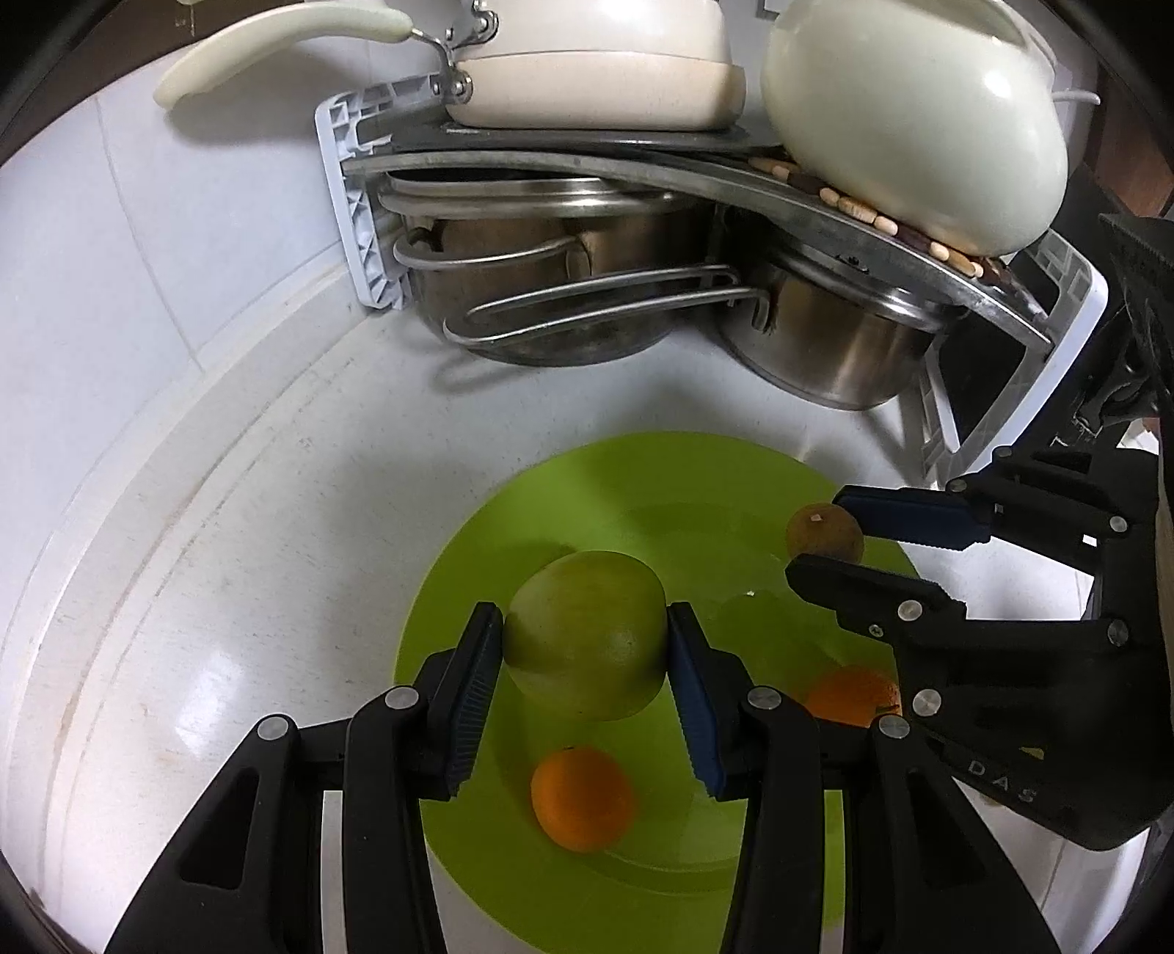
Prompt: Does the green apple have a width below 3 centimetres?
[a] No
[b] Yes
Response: [a]

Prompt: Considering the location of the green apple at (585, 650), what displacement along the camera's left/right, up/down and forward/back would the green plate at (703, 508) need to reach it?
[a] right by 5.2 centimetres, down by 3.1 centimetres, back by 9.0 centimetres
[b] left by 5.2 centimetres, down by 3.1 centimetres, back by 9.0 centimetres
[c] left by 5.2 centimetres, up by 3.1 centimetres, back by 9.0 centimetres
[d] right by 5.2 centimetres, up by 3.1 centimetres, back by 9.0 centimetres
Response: [b]

